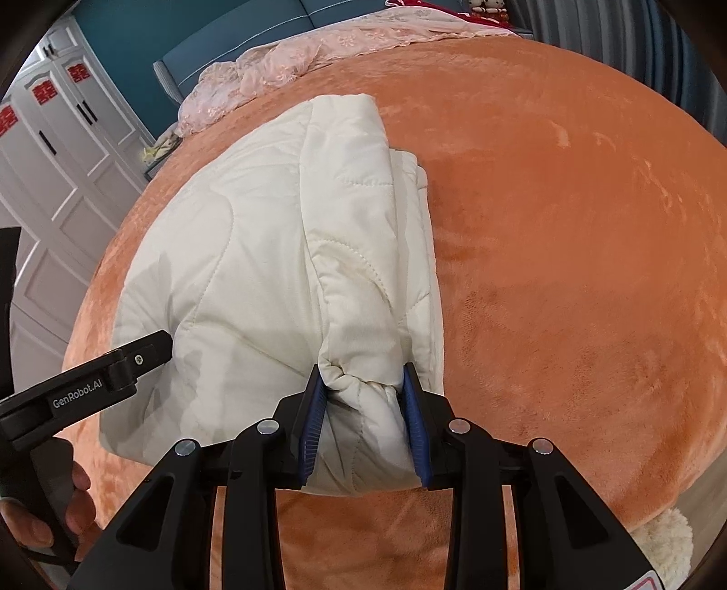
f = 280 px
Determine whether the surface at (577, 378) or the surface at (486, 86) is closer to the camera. the surface at (577, 378)
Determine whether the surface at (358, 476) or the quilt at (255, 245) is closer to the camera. the surface at (358, 476)
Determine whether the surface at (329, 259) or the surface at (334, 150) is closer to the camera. the surface at (329, 259)
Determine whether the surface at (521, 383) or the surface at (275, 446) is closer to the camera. the surface at (275, 446)
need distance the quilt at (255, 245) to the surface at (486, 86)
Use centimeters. about 44.6 cm
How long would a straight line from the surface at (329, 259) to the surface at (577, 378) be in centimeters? about 13.3 cm
